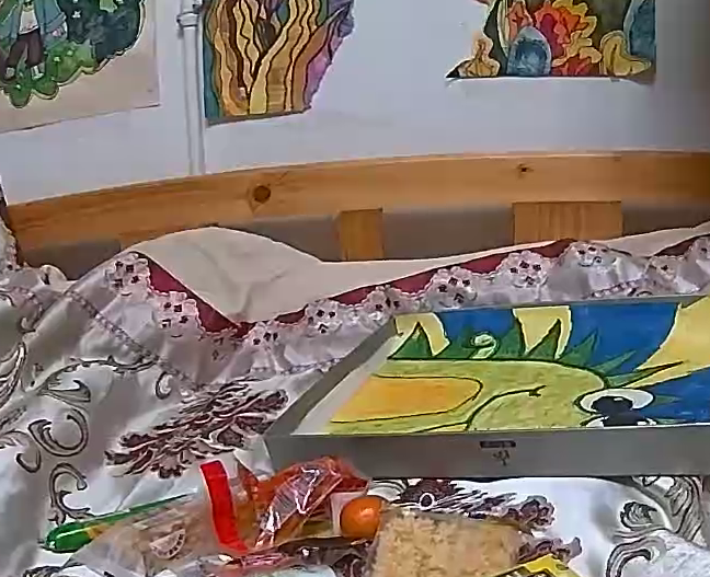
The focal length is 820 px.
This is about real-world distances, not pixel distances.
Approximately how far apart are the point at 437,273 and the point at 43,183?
54.2 centimetres

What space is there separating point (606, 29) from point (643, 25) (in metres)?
0.04

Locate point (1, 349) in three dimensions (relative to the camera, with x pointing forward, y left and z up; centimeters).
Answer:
(76.0, 35.1, -4.6)

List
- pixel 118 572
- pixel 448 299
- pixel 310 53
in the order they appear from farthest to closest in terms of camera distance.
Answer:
pixel 310 53 → pixel 448 299 → pixel 118 572

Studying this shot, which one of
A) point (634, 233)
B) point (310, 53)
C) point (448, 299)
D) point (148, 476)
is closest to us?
point (148, 476)

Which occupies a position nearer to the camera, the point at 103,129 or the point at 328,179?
the point at 328,179

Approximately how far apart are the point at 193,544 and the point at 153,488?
4.56 inches

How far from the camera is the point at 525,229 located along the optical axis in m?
0.89

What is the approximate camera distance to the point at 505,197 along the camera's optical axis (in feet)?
2.90

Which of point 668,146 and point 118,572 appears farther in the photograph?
point 668,146

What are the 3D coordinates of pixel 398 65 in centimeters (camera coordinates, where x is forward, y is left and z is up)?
(93.4, -4.4, 26.2)

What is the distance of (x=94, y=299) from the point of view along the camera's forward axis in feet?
2.59

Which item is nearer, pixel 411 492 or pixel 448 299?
pixel 411 492

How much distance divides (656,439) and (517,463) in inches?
3.62

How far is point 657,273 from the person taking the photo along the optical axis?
2.525 ft

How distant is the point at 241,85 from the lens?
96.1 centimetres

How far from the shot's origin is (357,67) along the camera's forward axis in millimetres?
942

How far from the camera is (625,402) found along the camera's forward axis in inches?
22.77

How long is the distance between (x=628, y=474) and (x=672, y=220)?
0.47m

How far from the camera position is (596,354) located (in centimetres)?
67.6

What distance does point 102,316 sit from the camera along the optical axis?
0.79 m

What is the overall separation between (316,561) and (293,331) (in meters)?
0.42

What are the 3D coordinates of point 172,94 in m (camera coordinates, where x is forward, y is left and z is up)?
(0.972, 0.224, 0.242)
